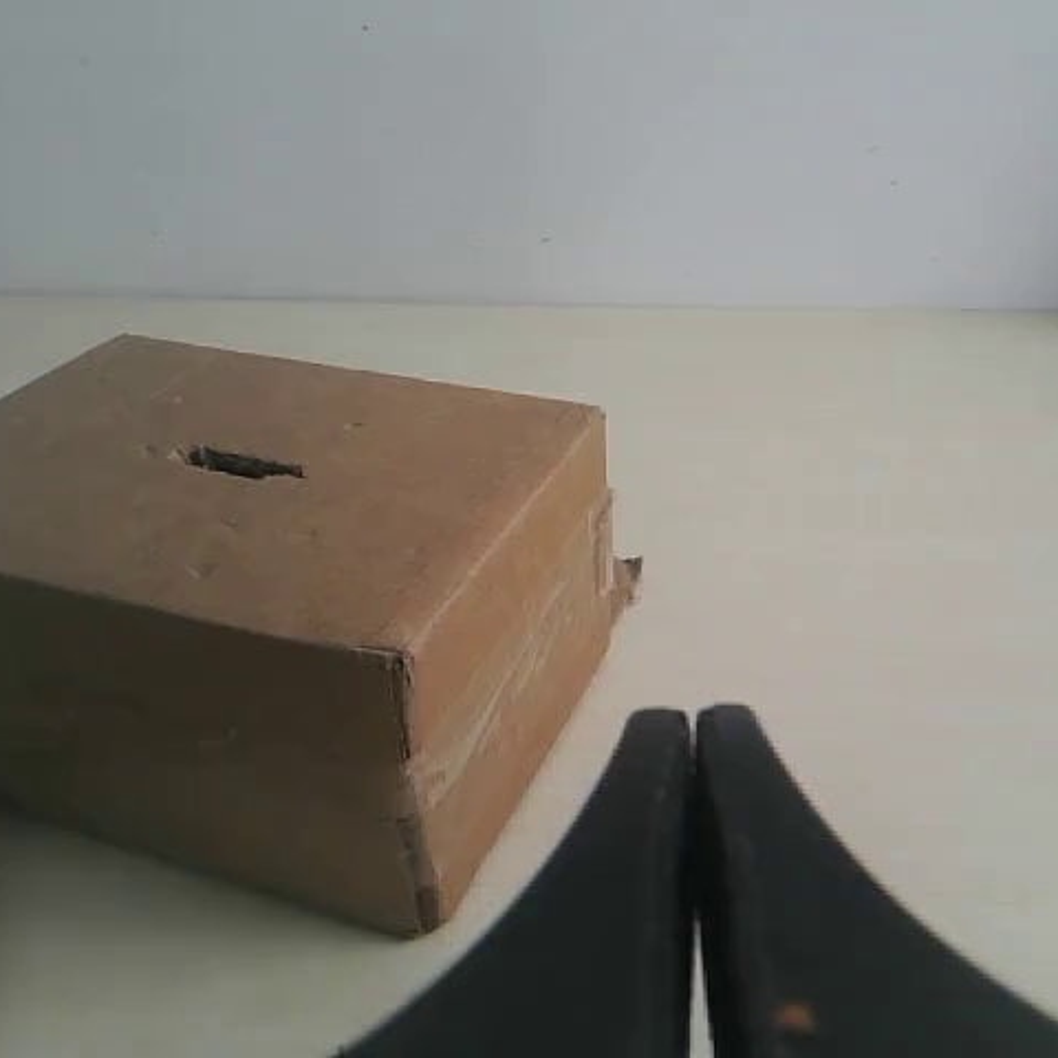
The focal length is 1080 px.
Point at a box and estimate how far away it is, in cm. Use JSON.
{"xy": [263, 640], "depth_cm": 26.4}
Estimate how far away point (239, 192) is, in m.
0.674
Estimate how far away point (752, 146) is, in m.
0.638
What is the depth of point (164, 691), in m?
0.287
